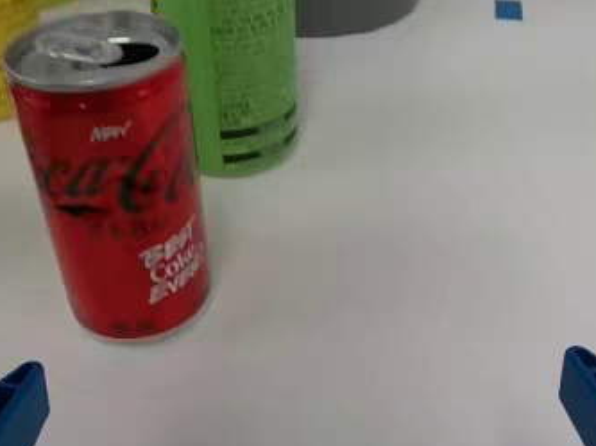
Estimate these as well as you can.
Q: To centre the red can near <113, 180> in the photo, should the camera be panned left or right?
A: left
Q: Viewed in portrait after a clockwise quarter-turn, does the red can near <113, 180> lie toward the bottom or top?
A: top
